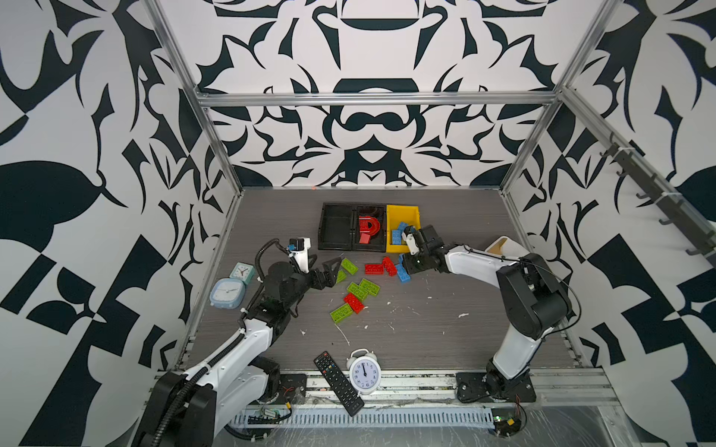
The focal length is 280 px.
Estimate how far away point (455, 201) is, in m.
1.25
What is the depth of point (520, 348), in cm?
57.1
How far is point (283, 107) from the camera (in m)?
1.00
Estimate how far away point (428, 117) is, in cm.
103.6
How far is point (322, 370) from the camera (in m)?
0.78
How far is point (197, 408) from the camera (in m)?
0.41
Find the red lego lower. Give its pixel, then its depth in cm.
(357, 306), 88.8 cm
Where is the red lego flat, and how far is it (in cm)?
(370, 269), 97.9 cm
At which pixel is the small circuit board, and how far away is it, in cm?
(503, 425), 71.9 cm
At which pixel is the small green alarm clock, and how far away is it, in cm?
(245, 272), 95.5 cm
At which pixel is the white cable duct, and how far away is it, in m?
(307, 417), 0.717 m
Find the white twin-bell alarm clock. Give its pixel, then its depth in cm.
(363, 365), 76.8 cm
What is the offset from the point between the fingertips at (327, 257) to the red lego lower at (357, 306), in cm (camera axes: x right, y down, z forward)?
8.7, 16.1, 5.8
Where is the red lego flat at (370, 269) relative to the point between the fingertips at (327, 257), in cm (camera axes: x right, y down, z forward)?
13.3, 6.1, 14.9
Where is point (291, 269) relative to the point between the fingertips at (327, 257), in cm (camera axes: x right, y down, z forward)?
-6.2, 0.2, -18.0
